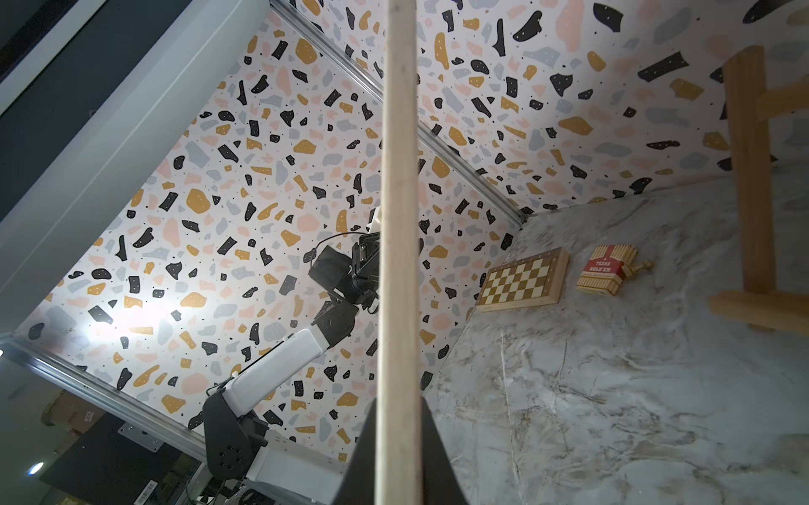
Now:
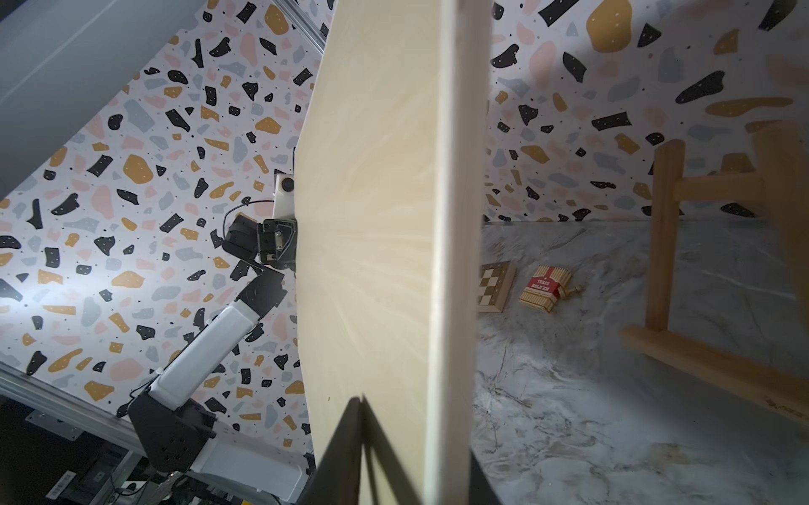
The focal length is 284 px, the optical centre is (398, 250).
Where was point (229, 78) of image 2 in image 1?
[269, 110]
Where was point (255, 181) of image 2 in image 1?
[296, 200]
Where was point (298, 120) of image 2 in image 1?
[331, 139]
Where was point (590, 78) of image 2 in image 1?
[629, 24]
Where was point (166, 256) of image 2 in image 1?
[223, 277]
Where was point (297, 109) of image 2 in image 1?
[330, 128]
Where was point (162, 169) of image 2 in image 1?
[217, 199]
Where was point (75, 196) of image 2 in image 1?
[150, 230]
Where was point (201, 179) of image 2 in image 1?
[250, 204]
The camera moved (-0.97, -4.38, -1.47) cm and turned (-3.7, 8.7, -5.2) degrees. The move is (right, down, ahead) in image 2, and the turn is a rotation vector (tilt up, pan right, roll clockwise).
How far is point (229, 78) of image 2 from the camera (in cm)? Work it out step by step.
Same point in image 1: (269, 110)
Lens distortion: small, but non-square pixels can throw off triangulation
Estimated depth: about 73.3 cm
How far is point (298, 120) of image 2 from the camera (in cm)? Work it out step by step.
Same point in image 1: (331, 139)
Lens distortion: small, but non-square pixels can throw off triangulation
Estimated depth: about 79.6 cm
